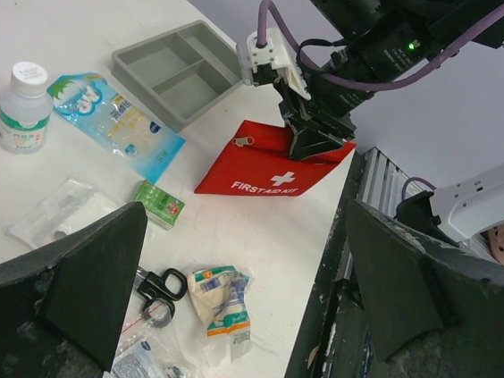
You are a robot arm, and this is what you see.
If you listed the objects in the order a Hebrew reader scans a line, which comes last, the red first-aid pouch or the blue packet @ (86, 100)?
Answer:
the blue packet
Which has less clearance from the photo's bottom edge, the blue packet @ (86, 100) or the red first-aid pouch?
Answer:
the red first-aid pouch
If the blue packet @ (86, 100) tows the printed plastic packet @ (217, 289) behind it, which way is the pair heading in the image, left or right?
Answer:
left
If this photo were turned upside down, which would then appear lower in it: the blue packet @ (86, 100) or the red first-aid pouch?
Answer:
the blue packet
